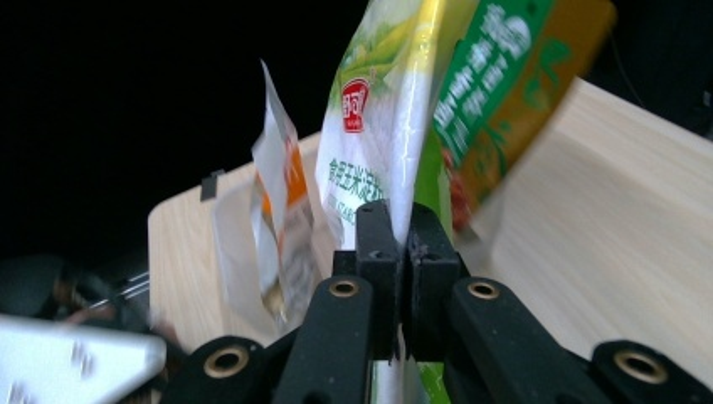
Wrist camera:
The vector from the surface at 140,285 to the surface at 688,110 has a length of 1857 millimeters.
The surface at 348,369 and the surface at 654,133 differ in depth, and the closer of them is the surface at 348,369.
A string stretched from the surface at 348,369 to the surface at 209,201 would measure 475 millimeters.
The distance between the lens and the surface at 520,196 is 384 millimeters.
